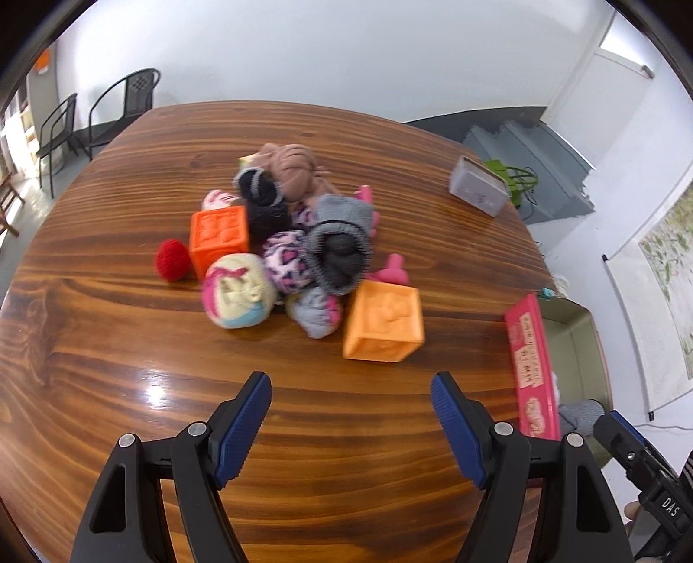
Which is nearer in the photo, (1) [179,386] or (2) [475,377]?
(1) [179,386]

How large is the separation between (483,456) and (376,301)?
0.539 ft

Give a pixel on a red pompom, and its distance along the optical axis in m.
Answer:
(173, 259), 0.214 m

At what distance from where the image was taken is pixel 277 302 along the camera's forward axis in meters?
0.23

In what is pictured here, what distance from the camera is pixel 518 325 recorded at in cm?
28.7

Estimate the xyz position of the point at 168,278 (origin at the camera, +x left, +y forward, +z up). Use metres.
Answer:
(0.183, 0.222, 0.026)

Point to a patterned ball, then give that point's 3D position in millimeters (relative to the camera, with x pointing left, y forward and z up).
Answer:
(238, 290), at (94, 209, 12)

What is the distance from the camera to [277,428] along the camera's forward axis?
0.20 metres

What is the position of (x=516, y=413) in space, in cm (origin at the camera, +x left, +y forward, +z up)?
(-19.4, 25.1, -12.8)

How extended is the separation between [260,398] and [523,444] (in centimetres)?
9.9

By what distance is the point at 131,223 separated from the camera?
0.840ft

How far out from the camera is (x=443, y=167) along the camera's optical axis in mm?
503

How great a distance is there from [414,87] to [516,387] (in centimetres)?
184.6

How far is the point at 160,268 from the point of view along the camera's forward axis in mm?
211

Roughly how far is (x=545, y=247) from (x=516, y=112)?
1.07 meters

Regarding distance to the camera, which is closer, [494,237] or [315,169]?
[315,169]

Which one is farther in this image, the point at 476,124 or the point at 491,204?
the point at 476,124

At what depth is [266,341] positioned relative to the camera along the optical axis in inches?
9.14

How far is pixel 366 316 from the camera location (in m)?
0.21
